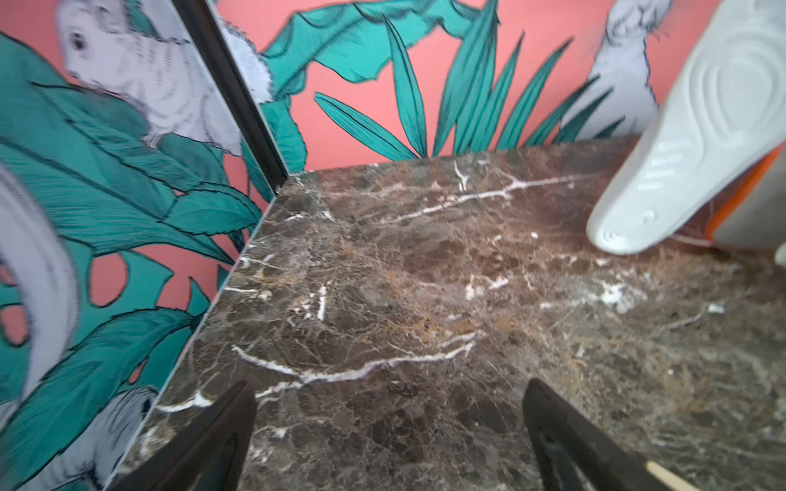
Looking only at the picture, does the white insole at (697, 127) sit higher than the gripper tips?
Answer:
yes
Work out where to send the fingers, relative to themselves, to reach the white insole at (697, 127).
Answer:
right: 18.8 cm, then up: 6.9 cm, then forward: 11.4 cm
